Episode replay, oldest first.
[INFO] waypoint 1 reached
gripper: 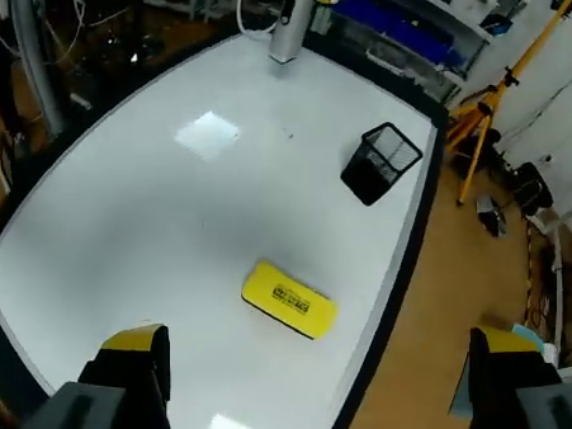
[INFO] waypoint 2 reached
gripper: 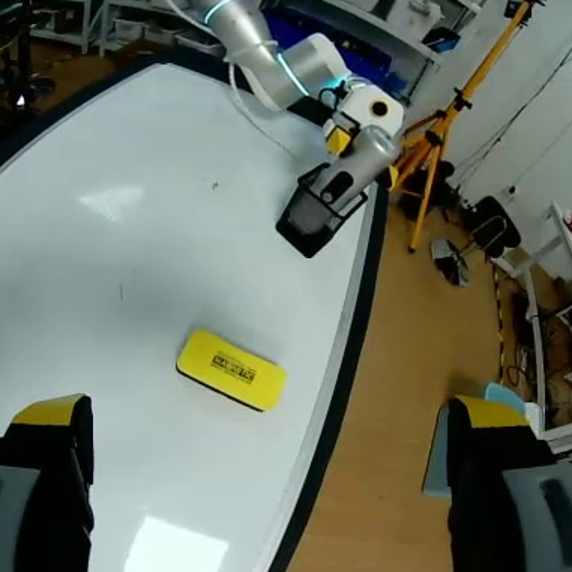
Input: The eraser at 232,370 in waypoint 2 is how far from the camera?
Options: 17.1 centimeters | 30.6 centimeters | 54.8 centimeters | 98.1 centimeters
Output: 30.6 centimeters
